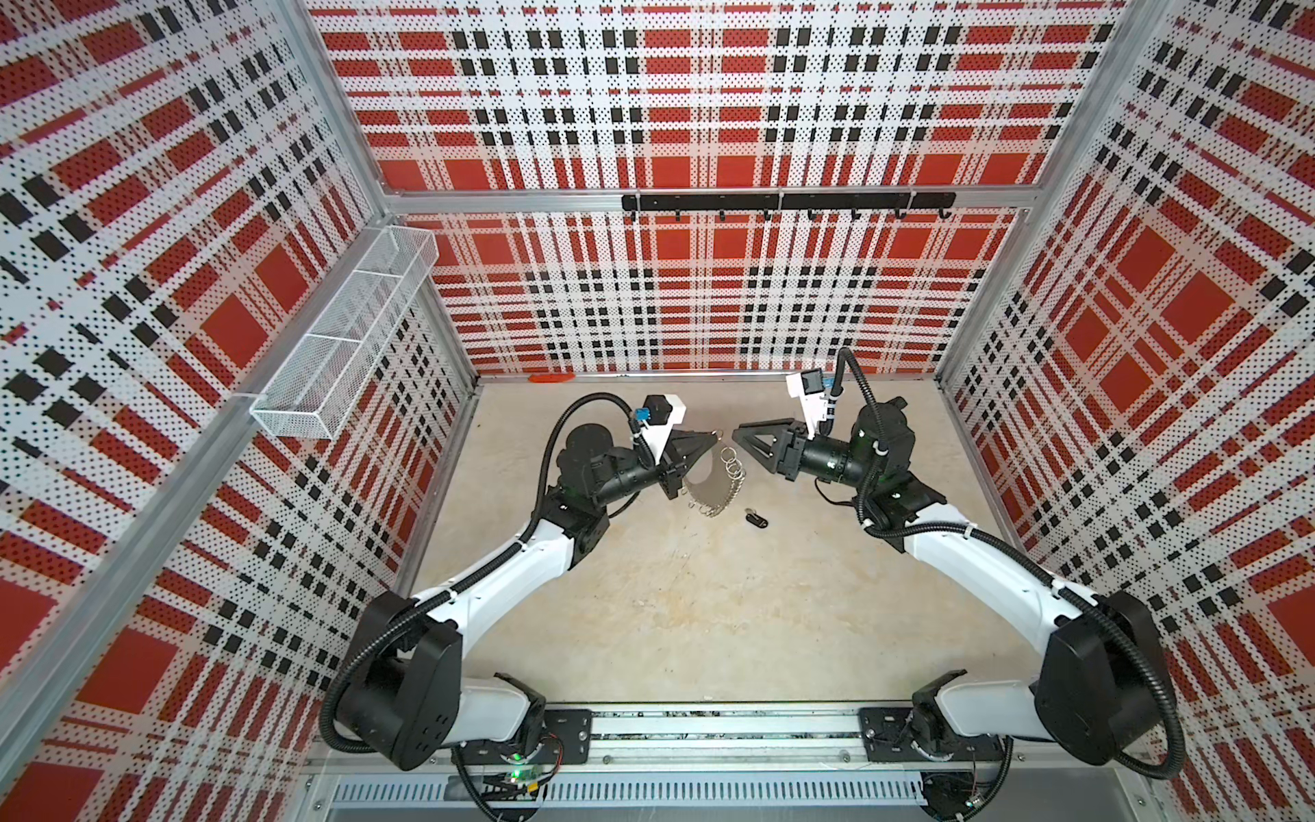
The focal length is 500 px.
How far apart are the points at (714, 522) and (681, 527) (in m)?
0.065
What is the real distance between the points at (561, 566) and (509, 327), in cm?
76.0
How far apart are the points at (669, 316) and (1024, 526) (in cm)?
86.8
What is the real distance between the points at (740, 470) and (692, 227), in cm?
52.4
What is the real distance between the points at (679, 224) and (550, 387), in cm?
50.6
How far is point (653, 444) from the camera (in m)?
0.671
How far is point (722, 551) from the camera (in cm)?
95.0
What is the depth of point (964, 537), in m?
0.533
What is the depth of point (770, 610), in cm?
87.5
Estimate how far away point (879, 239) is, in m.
1.014
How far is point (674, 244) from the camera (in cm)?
102.2
